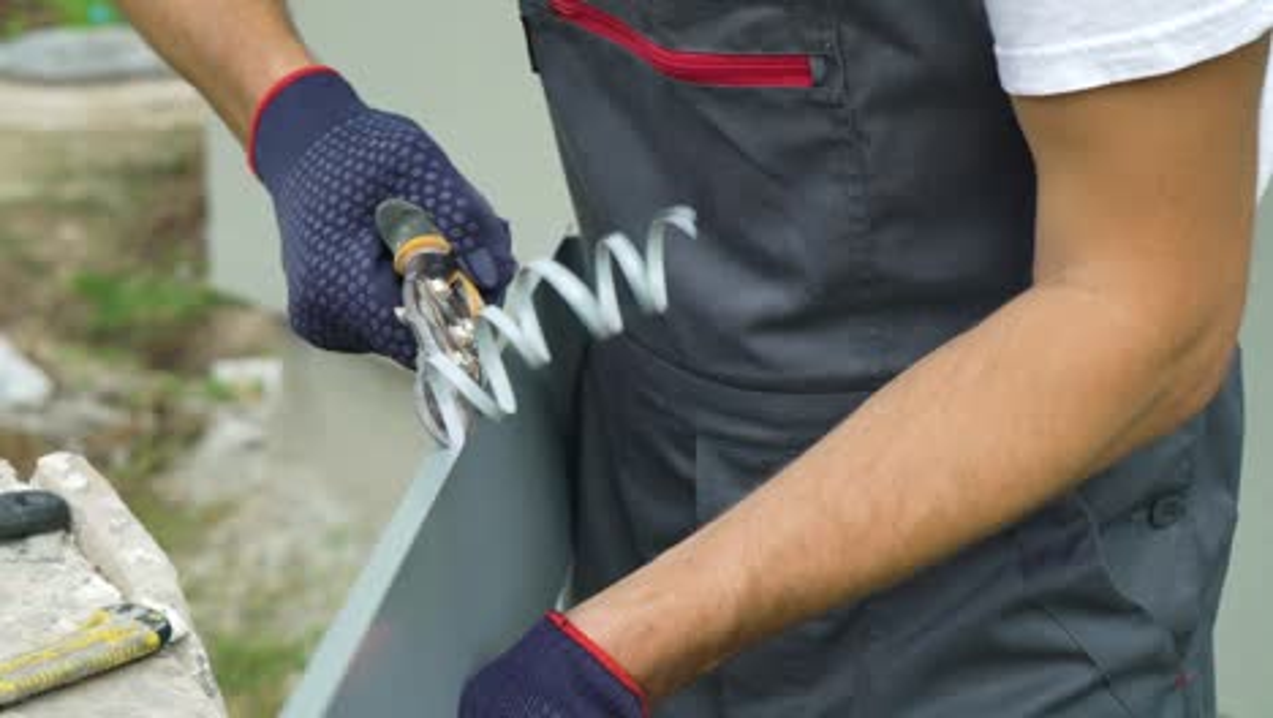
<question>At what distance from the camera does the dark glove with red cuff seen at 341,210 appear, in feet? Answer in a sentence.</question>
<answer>In camera coordinates, the dark glove with red cuff seen at 341,210 has a depth of 5.4 feet.</answer>
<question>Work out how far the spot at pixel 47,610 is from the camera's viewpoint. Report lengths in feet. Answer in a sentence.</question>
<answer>From where the picture was taken, the spot at pixel 47,610 is about 5.3 feet away.</answer>
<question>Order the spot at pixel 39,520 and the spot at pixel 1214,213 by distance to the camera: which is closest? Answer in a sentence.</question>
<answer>Comparing the spot at pixel 39,520 and the spot at pixel 1214,213, the smaller distance from the camera belongs to the spot at pixel 1214,213.</answer>
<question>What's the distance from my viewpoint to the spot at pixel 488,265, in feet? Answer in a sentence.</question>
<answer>The estimated depth of the spot at pixel 488,265 from the camera is 5.3 feet.</answer>
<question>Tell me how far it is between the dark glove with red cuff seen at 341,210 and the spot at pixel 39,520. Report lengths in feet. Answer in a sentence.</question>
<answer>The spot at pixel 39,520 lies at a distance from the dark glove with red cuff seen at 341,210 of about 0.8 feet.</answer>
